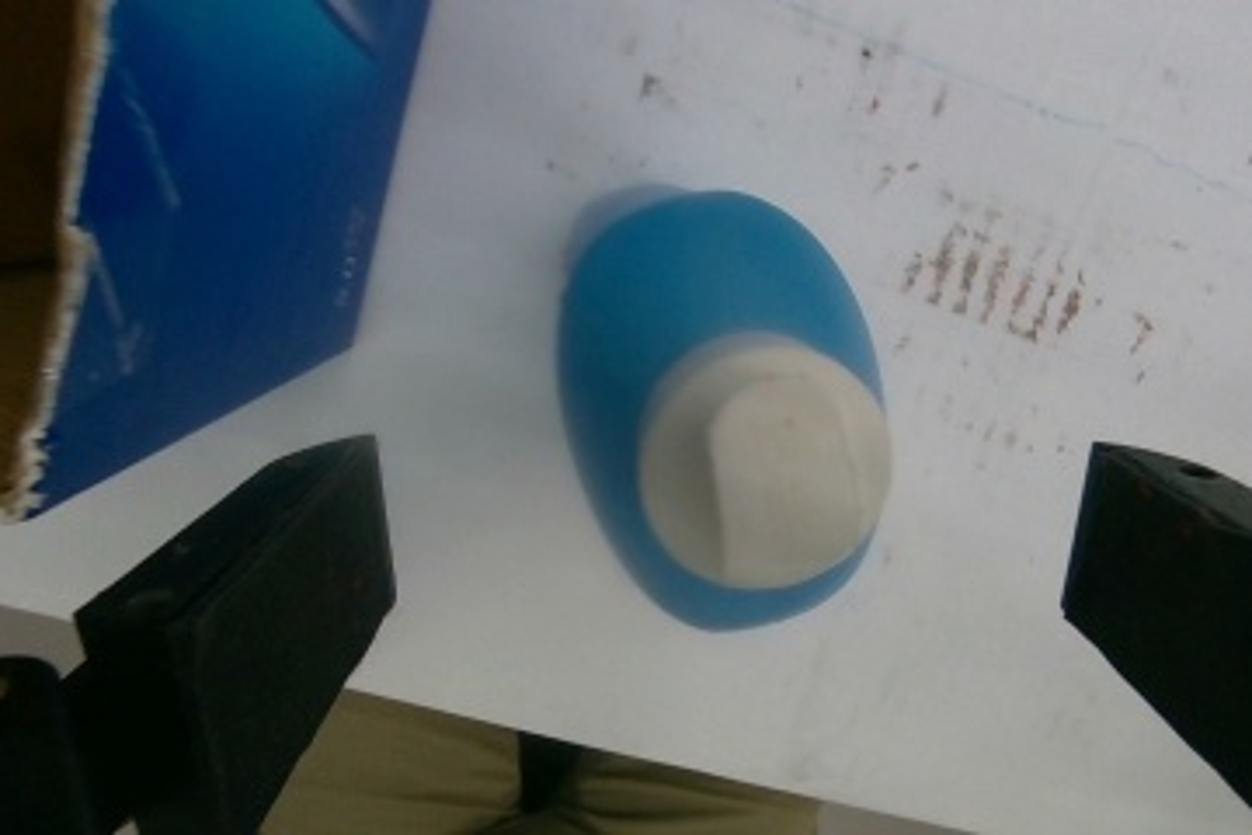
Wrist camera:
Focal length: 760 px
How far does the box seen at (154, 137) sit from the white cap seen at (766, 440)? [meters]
It's about 0.10 m.
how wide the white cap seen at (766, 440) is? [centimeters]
I'd put it at 3 cm.
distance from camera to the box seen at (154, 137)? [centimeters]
About 11 cm from the camera.
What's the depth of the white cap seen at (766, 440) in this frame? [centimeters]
About 8 cm.
